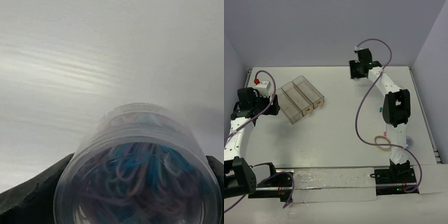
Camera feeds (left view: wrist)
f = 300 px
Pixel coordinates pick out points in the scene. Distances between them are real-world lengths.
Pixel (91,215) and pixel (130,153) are 0.03 meters apart.
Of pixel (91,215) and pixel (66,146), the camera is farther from pixel (66,146).
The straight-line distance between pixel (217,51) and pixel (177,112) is 0.05 meters.
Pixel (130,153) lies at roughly 0.11 meters from the camera.
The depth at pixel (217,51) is 0.22 meters.
